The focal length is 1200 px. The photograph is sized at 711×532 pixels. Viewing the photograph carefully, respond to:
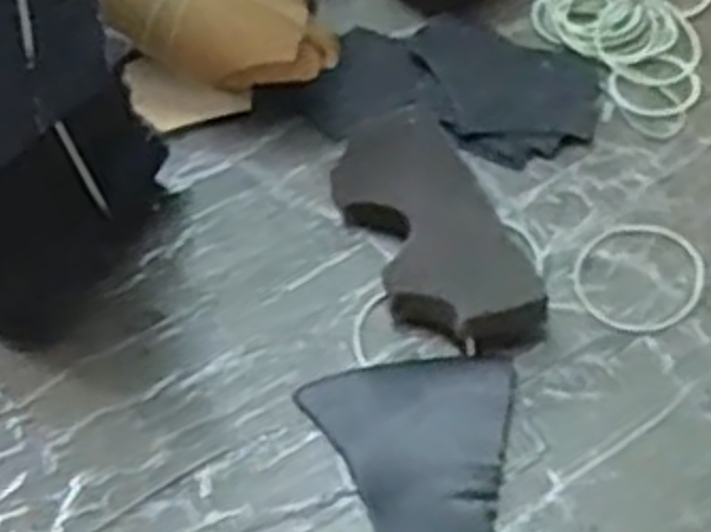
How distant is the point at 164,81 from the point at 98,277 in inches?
4.37

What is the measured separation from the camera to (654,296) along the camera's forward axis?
0.502m

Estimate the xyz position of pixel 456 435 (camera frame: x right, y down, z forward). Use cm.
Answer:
(3.9, 6.5, 46.3)

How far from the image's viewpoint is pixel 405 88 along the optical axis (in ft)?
1.903

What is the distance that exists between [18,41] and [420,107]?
0.703 feet

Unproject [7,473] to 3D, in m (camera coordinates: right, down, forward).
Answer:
(-0.137, 0.082, 0.476)

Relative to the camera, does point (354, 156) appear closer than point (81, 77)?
No

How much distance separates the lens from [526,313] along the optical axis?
1.571ft

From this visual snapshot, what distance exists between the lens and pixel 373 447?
1.522 feet

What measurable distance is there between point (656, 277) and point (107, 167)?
23.6 centimetres

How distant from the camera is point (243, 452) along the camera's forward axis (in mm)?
474

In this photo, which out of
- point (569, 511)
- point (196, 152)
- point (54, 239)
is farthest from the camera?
point (196, 152)

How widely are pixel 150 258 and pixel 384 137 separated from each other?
12.0 cm

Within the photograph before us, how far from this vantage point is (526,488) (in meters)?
0.455

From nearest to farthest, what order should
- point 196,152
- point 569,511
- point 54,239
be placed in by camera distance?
1. point 569,511
2. point 54,239
3. point 196,152

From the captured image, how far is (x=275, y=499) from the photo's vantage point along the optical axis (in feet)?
1.516

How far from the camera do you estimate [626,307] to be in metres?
0.500

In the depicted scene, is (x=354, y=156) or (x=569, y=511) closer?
(x=569, y=511)

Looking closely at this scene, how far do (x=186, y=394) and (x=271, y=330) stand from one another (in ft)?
0.149

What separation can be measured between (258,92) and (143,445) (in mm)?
194

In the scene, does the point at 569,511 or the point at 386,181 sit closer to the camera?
the point at 569,511

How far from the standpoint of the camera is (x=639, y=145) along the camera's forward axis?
553 millimetres

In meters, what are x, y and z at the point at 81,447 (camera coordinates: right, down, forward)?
(-0.109, 0.072, 0.481)
